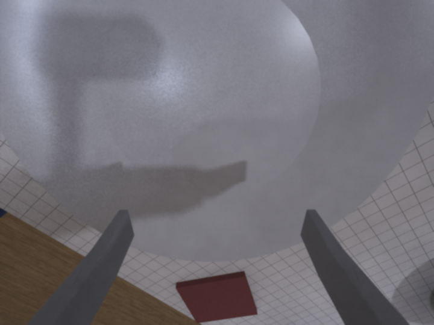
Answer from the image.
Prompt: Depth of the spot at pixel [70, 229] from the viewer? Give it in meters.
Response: 0.200 meters

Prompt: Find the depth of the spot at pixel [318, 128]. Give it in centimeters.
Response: 14.8 centimeters

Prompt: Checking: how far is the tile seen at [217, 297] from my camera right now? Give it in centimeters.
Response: 24.3 centimeters

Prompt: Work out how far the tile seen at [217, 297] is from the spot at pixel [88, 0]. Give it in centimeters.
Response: 27.7 centimeters

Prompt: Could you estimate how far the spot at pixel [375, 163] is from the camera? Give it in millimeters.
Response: 143 millimeters

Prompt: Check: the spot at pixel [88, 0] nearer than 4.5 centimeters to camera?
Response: No

